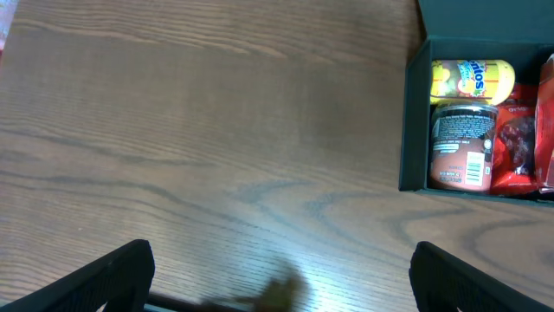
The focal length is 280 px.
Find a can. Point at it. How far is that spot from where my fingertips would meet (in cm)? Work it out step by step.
Where the fingertips would meet: pixel (276, 255), depth ≈ 9.5 cm
Can: pixel (462, 120), depth ≈ 32.8 cm
Forward = object depth - fingertip depth = 32.8 - 9.5 = 23.3 cm
Right of the fingertips ≈ 21.7 cm
Down from the fingertips ≈ -7.5 cm
Straight-line distance = √(forward² + right² + down²) = √(23.3² + 21.7² + (-7.5)²) = 32.7 cm
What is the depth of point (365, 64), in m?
0.417
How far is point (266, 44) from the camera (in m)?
0.440
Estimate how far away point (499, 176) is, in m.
0.329
